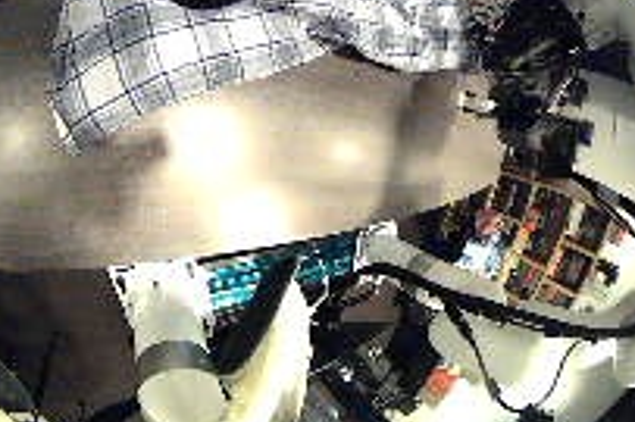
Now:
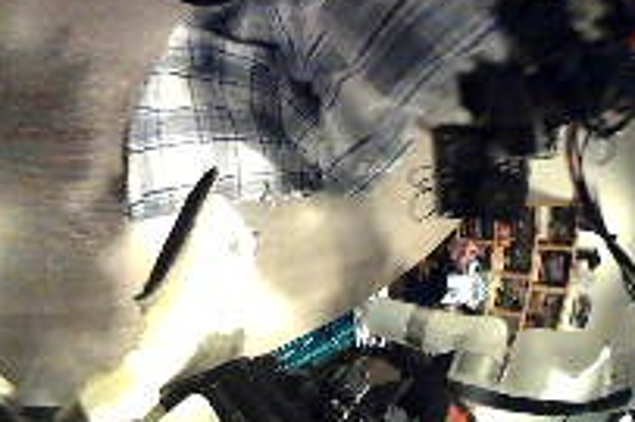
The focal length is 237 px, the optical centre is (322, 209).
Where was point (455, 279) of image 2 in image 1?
[472, 247]
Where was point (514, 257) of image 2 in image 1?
[537, 244]
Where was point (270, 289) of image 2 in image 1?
[263, 180]
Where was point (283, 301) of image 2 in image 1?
[275, 197]
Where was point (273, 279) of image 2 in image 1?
[268, 171]
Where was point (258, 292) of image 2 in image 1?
[249, 180]
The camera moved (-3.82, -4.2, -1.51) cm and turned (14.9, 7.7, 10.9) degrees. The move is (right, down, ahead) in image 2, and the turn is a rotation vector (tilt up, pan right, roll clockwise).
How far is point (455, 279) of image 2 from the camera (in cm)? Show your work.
Match in image 1: (472, 247)
Lens distortion: too large to triangulate
Depth by eye ≈ 147.9 cm
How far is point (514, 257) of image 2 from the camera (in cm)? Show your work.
Match in image 1: (537, 244)
Lens distortion: too large to triangulate
Depth by eye ≈ 193.2 cm
